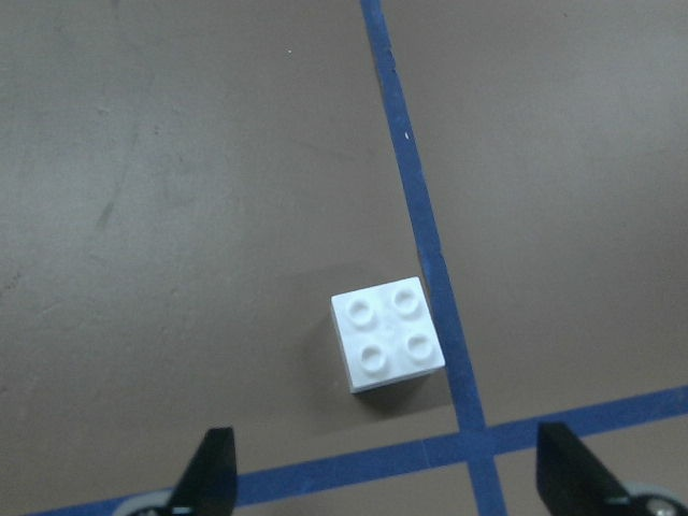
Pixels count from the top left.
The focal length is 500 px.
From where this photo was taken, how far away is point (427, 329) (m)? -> 0.169 meters.
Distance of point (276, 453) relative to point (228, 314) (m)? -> 0.053 meters.
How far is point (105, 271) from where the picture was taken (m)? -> 0.191 meters.
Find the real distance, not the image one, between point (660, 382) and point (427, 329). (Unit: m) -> 0.096 meters.
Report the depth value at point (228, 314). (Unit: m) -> 0.188 meters.
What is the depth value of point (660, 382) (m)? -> 0.189 meters.
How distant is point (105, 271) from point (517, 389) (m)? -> 0.161 meters.
